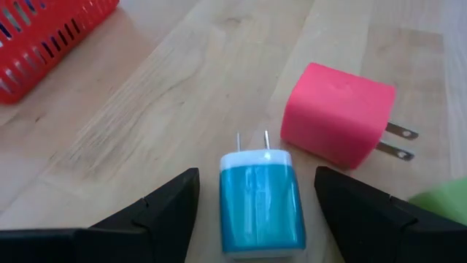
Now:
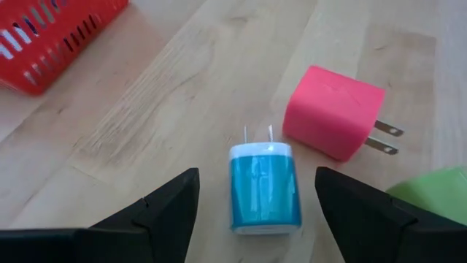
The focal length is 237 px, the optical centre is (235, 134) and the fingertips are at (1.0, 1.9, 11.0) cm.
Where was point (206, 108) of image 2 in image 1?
[196, 114]
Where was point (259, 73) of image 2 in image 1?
[253, 76]
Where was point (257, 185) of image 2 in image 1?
[252, 201]
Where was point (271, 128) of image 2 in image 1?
[267, 133]
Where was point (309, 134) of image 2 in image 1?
[311, 138]
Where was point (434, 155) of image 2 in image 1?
[452, 161]
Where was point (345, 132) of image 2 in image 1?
[353, 135]
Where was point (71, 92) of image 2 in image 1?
[51, 100]
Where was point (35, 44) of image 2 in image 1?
[8, 48]
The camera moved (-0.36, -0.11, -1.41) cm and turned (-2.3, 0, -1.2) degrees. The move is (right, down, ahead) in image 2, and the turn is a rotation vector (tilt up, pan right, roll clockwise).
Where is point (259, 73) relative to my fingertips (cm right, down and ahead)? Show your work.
In image 1: (253, 76)
Lens distortion: small
Without the rotation = (253, 76) rotated by (2.3, 0, 1.2) degrees = (255, 66)
Shift in y = 66 − 73 = -7 px, too small to triangulate
Estimated depth ≈ 16.5 cm
Right of the camera = (x − centre x) × depth / focal length = (259 − 235) × 16.5 / 237 = 1.7 cm
Down from the camera = (y − centre y) × depth / focal length = (73 − 134) × 16.5 / 237 = -4.2 cm
From the fingertips = (right, down, depth) − fingertips = (1.7, -4.2, 16.5) − (1.0, 1.9, 11.0) = (0.7, -6.1, 5.5) cm
Is that point where the fingertips would close? no
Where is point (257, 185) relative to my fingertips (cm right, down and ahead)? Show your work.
In image 1: (252, 201)
Lens distortion: small
Without the rotation = (252, 201) rotated by (2.3, 0, 1.2) degrees = (251, 191)
Shift in x = 251 − 257 = -6 px, too small to triangulate
Estimated depth ≈ 9.4 cm
Right of the camera = (x − centre x) × depth / focal length = (257 − 235) × 9.4 / 237 = 0.9 cm
Down from the camera = (y − centre y) × depth / focal length = (185 − 134) × 9.4 / 237 = 2.0 cm
From the fingertips = (right, down, depth) − fingertips = (0.9, 2.0, 9.4) − (1.0, 1.9, 11.0) = (-0.1, 0.1, -1.6) cm
Is that point where the fingertips would close? yes
